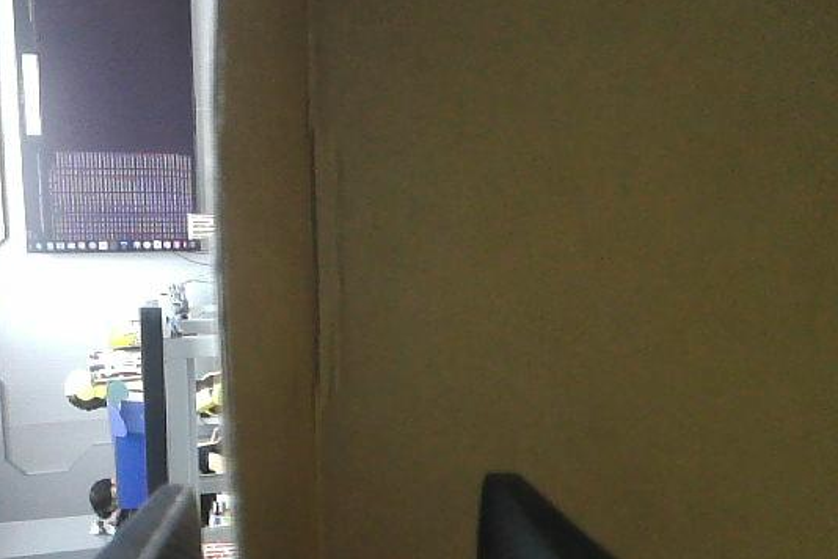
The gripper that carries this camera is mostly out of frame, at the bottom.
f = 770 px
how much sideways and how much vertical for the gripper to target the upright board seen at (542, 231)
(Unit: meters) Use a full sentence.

The horizontal and vertical correction to target the upright board seen at (542, 231) is 0.041 meters right and 0.036 meters up.

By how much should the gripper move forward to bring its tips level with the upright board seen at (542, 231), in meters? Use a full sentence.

The approach-axis offset between the TCP and the upright board seen at (542, 231) is 0.051 meters.

